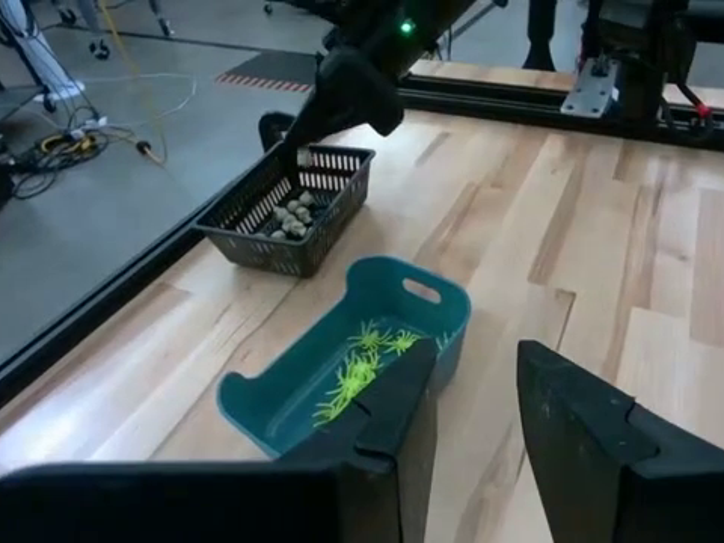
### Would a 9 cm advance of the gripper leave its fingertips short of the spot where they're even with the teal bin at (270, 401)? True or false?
true

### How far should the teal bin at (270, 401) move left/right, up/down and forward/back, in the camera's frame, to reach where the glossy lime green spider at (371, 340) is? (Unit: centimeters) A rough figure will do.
right by 6 cm, up by 3 cm and forward by 5 cm

